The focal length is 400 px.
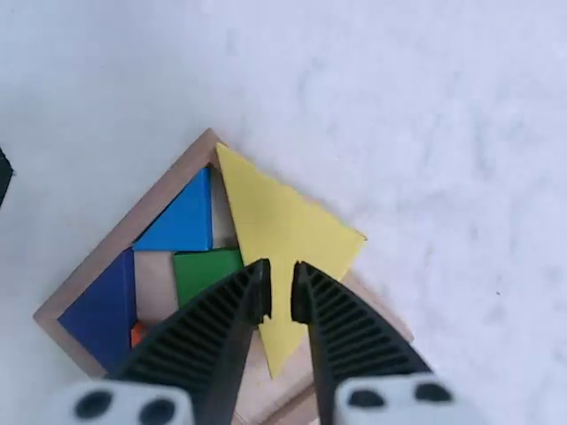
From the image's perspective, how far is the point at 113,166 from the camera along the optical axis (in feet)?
0.608

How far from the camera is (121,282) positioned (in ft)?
0.600

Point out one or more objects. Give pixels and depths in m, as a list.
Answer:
- yellow triangle [283,217]: 0.169 m

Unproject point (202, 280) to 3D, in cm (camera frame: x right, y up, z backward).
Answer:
(-3.4, -3.3, -18.0)

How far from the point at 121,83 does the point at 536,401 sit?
0.749 feet

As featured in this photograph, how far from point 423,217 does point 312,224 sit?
1.83 inches

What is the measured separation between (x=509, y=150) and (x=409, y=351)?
10.8 cm

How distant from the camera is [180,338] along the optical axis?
0.094 metres

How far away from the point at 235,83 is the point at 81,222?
9.8 cm

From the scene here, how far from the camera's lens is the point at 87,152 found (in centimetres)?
18.6

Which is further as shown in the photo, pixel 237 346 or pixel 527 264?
pixel 527 264

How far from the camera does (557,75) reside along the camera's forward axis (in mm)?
152

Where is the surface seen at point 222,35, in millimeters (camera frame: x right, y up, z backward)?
(-23, 72, -170)

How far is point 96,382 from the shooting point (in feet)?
0.250

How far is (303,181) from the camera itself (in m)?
0.174

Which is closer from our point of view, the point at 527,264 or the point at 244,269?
the point at 244,269

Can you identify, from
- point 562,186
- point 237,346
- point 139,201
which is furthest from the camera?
point 139,201

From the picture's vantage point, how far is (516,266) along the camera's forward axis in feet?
0.544
